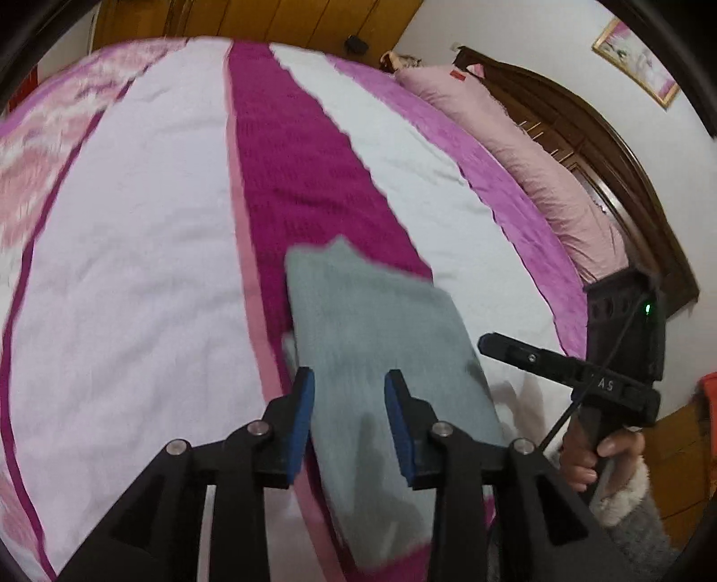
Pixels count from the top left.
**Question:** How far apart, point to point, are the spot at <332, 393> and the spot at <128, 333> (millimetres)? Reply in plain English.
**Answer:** The direct distance between the spot at <332, 393> and the spot at <128, 333> works out to 135 mm.

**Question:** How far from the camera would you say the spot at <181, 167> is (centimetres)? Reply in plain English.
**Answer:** Relative to the camera, the spot at <181, 167> sits at a depth of 21.5 cm.

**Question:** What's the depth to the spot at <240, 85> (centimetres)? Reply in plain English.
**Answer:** The spot at <240, 85> appears at a camera distance of 37.4 cm.

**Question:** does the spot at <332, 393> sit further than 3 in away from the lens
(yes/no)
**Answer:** yes

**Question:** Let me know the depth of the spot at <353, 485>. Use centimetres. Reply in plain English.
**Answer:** The spot at <353, 485> appears at a camera distance of 11.6 cm.

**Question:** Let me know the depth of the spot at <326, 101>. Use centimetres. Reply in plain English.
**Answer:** Seen from the camera, the spot at <326, 101> lies at a depth of 45.2 cm.

